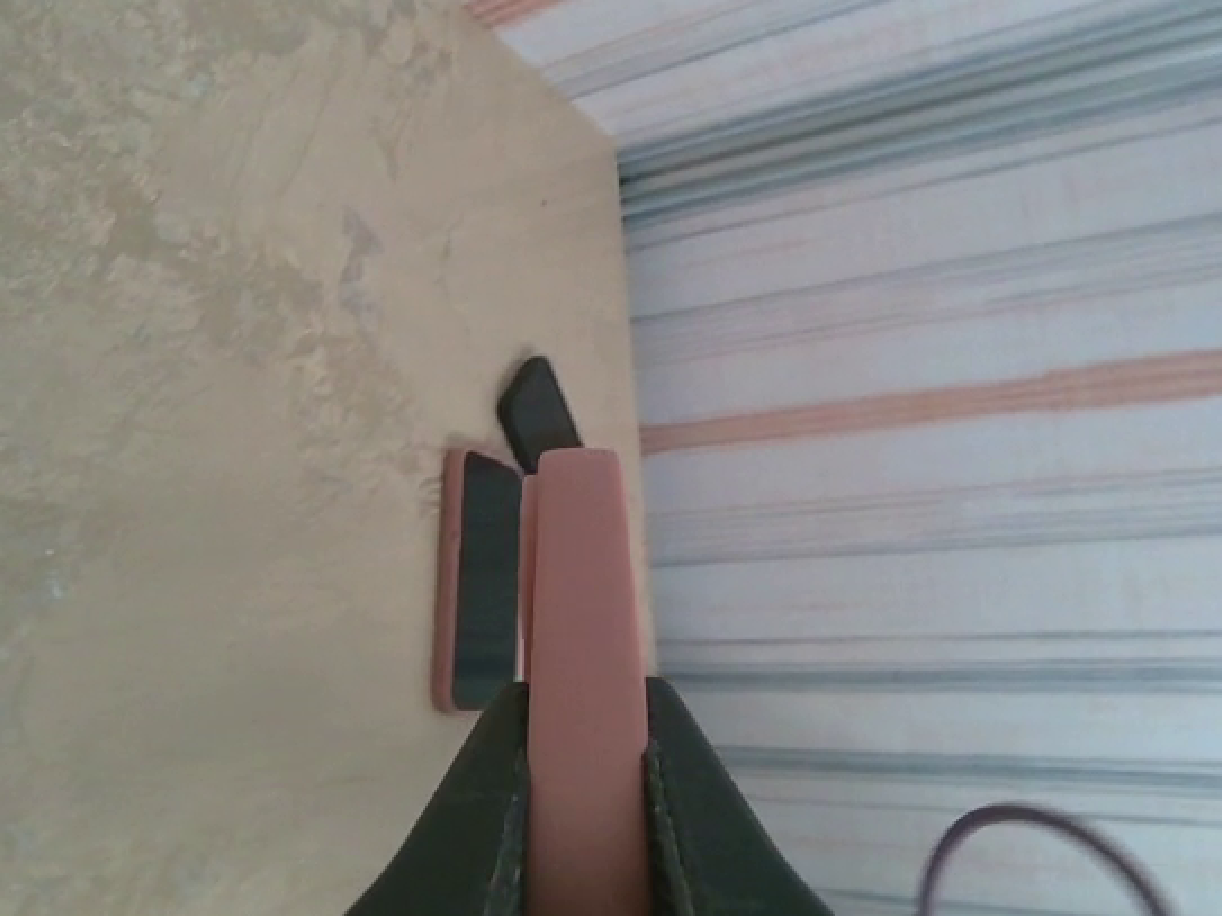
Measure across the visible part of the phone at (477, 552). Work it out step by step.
Actual size ≈ 14.5 cm
Endpoints: (473, 710), (480, 454)
Size in pixels = √((480 - 473)² + (710 - 454)²) = 256 px
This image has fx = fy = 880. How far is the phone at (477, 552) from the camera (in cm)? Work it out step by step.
Distance from the camera = focal length · actual size / size in pixels = 880 · 14.5 / 256 = 49.8 cm
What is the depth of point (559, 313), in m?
0.666
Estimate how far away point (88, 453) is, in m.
0.309
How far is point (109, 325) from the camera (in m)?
0.321
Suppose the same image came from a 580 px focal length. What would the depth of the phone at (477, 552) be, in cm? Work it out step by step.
Distance from the camera = focal length · actual size / size in pixels = 580 · 14.5 / 256 = 32.9 cm
